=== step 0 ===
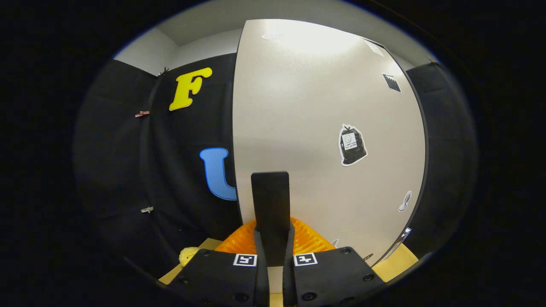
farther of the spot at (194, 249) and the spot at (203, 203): The spot at (203, 203).
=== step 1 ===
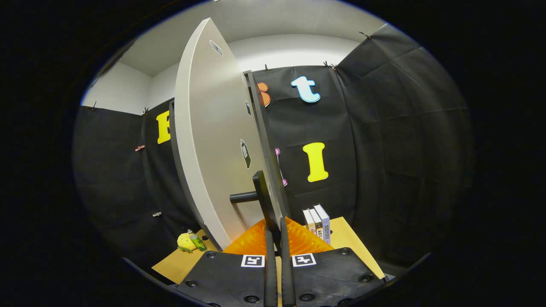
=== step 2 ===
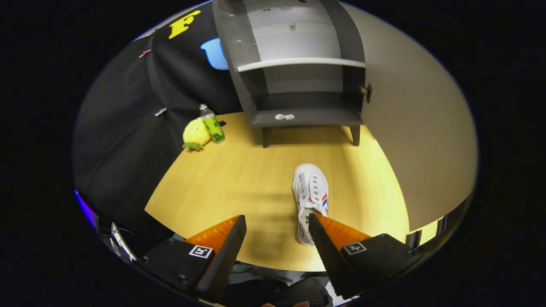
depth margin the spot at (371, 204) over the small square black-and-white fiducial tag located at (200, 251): 22.0 cm.
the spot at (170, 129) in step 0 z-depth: 57.9 cm.
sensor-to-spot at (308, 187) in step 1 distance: 87.6 cm.
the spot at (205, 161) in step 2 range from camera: 50.1 cm.
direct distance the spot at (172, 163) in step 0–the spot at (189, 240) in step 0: 51.9 cm.
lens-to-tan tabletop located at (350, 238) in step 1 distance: 51.5 cm.
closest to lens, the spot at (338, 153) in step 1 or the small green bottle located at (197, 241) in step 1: The small green bottle located at (197, 241) in step 1.
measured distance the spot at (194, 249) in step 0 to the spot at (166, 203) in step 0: 38.3 cm.
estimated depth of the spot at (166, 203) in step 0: 56.5 cm.
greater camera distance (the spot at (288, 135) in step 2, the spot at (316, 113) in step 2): The spot at (288, 135) in step 2.
